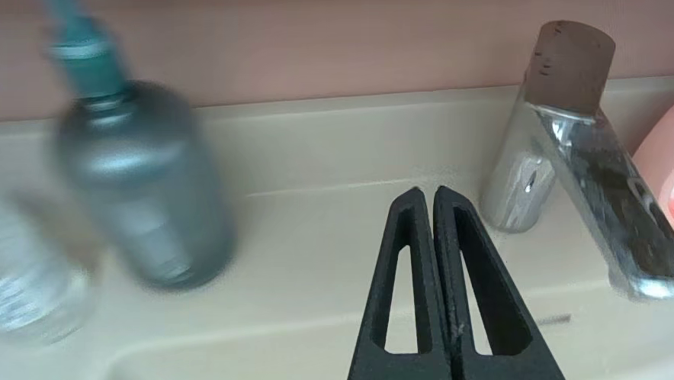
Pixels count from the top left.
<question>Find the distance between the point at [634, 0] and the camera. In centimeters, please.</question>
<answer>32.6 centimeters</answer>
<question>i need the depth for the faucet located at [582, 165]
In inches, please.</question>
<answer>10.2 inches</answer>
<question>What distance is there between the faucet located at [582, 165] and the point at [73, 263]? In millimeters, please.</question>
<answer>346 millimeters</answer>
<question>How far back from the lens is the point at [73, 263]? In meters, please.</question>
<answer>0.367 meters</answer>
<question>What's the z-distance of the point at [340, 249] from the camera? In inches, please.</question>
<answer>15.0 inches</answer>
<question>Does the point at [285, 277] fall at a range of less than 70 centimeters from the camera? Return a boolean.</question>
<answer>true</answer>
